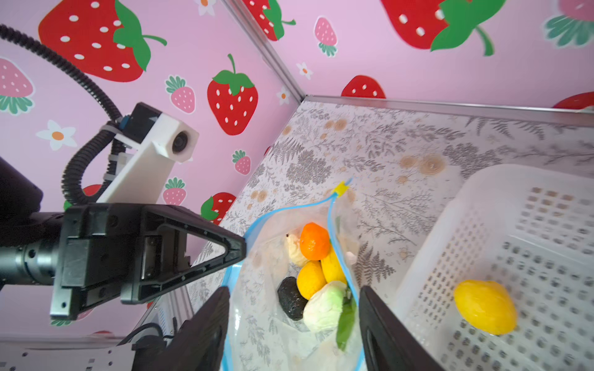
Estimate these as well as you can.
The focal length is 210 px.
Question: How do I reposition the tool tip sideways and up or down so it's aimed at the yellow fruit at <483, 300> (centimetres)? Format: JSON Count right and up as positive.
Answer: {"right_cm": 21.1, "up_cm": -12.6}

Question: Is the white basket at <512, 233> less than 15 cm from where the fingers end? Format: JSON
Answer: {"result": false}

